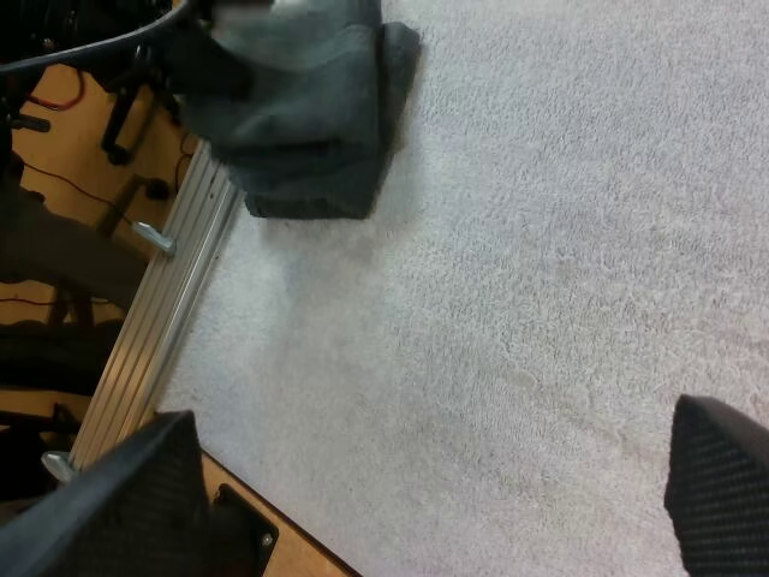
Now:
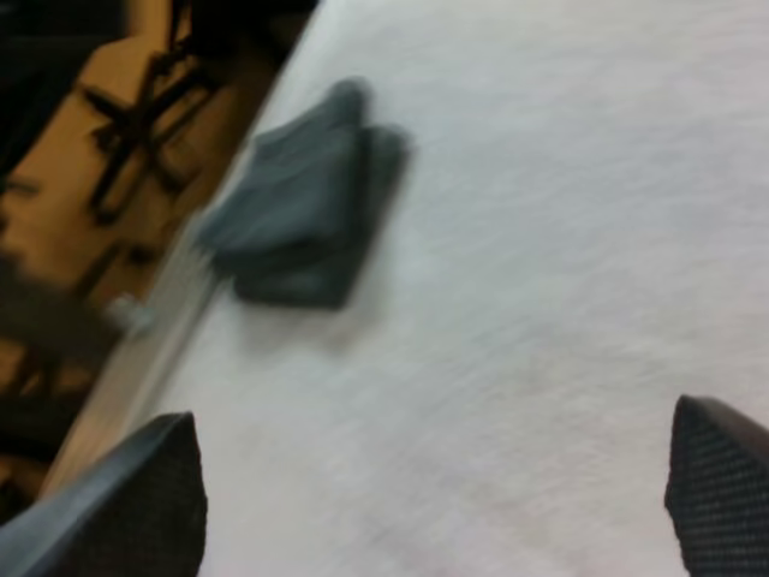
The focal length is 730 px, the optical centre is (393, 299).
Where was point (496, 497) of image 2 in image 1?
[531, 389]
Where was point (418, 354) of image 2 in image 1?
[446, 255]
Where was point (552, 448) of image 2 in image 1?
[586, 338]
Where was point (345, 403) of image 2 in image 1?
[373, 309]
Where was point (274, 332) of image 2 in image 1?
[298, 245]
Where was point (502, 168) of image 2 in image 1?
[526, 56]
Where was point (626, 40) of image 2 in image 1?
out of view
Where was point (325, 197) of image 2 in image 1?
[342, 98]
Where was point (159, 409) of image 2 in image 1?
[188, 328]
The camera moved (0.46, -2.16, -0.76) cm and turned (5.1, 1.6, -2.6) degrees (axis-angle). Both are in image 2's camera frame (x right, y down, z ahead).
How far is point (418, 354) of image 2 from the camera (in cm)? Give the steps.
Same point in image 1: (446, 255)
Lens distortion: small
Without the rotation = (446, 255) rotated by (-5.1, -1.6, 2.6) degrees = (426, 322)
Disparity in y = 322 − 354 = -32 px
Pixels from centre = 322 − 299 = 23 px
Depth = (focal length × move down − pixels from centre × move ahead) / disparity = (730 × (-2.16) − 23 × (-0.76)) / (-32) = (-1576.8 − (-17.48)) / (-32) = -1559.32 / (-32) = 48.7 cm
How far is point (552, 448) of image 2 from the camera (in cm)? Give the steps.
Same point in image 1: (586, 338)
Lens distortion: small
Without the rotation = (586, 338) rotated by (-5.1, -1.6, 2.6) degrees = (563, 411)
Disparity in y = 411 − 448 = -37 px
Pixels from centre = 411 − 299 = 112 px
Depth = (focal length × move down − pixels from centre × move ahead) / disparity = (730 × (-2.16) − 112 × (-0.76)) / (-37) = (-1576.8 − (-85.12)) / (-37) = -1491.68 / (-37) = 40.3 cm
